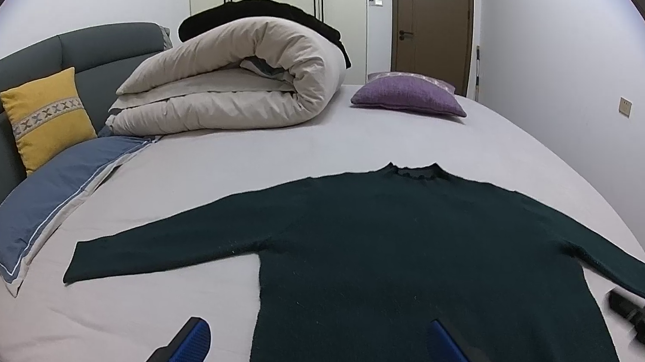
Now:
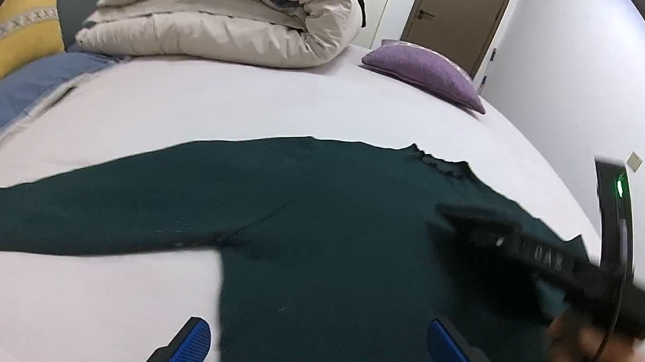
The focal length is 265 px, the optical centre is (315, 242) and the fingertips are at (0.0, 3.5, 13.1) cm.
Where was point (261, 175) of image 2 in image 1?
[277, 207]
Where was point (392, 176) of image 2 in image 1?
[374, 192]
